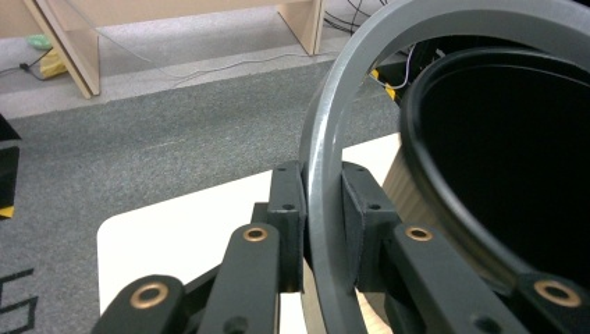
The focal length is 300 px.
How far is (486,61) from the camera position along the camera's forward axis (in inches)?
10.95

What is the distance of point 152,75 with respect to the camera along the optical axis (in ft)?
5.21

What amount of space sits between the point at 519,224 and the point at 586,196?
0.223ft

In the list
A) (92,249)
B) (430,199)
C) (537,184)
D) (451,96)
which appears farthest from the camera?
(92,249)

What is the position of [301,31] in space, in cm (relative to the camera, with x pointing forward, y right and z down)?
(181.1, 4.1, -81.9)

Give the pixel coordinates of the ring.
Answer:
(320, 209)

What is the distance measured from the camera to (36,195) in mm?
1135

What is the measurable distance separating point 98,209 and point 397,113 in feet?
4.59

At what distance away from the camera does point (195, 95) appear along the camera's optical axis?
1523mm

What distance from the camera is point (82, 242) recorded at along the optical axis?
3.425 feet

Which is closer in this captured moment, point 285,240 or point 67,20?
point 285,240

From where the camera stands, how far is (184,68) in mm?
1639

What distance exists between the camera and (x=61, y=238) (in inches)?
41.22

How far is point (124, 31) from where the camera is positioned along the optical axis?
1799 millimetres

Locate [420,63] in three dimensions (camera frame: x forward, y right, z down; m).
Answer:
(1.572, 0.661, -0.545)

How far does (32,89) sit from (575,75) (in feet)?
6.44

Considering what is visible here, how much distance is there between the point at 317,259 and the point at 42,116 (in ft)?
5.72
